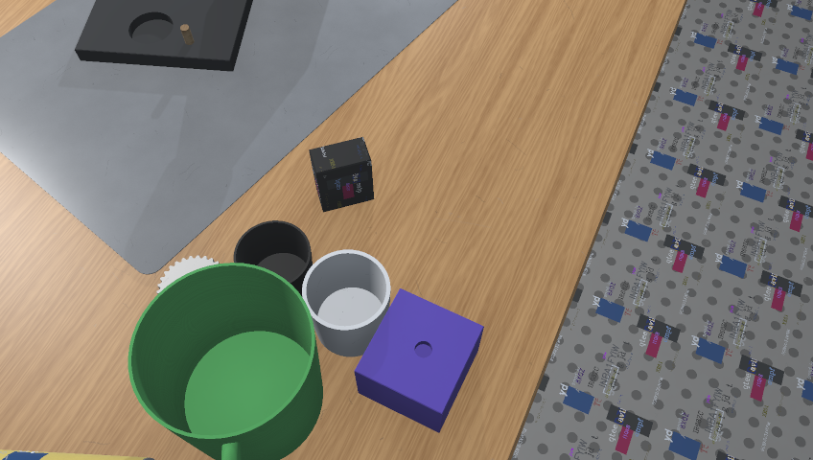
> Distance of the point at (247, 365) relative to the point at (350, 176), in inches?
5.8 inches
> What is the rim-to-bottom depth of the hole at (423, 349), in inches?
0.2 inches
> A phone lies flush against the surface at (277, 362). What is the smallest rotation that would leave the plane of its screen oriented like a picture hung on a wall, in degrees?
90 deg
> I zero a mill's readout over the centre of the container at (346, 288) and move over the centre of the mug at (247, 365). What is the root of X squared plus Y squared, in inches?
3.2 inches
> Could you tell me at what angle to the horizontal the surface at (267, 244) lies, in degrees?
84 deg
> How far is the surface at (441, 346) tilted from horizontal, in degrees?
0 deg
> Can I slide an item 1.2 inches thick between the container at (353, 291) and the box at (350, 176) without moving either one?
Yes
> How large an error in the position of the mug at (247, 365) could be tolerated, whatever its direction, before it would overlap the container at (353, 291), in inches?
0.2 inches
